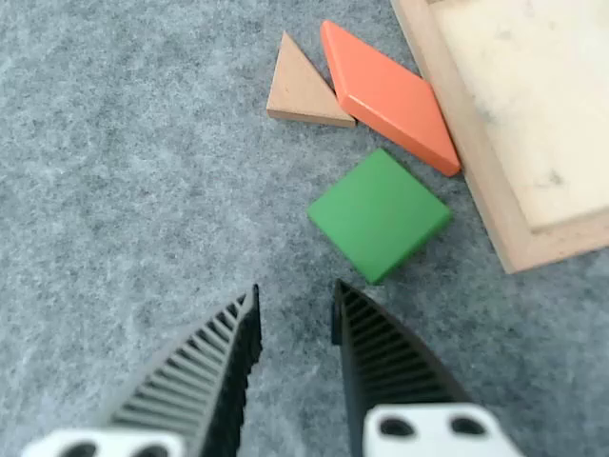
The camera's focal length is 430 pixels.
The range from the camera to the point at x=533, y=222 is 137 millimetres.
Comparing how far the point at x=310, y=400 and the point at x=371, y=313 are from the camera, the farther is the point at x=310, y=400.
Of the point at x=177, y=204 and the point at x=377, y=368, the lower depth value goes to the point at x=377, y=368.
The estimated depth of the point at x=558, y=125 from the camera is 143 millimetres.
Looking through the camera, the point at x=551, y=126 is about 143 millimetres away.
